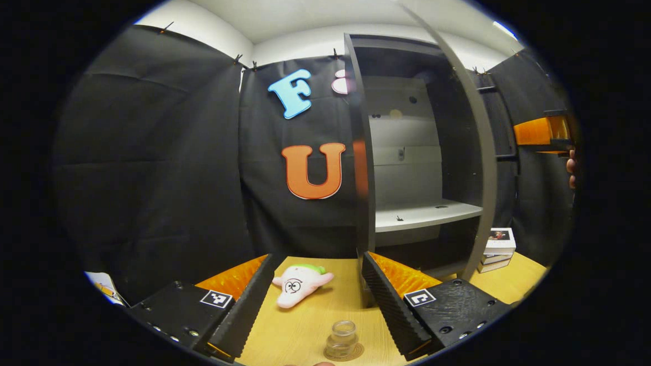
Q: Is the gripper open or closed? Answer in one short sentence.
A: The gripper is open.
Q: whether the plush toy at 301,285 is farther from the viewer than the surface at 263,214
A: no
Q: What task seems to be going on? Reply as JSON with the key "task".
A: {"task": "unclear; possibly picking up an item from the table"}
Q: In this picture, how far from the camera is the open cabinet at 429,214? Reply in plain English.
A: I'd say 0.408 m.
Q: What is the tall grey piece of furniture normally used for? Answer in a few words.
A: Storing things on shelves.
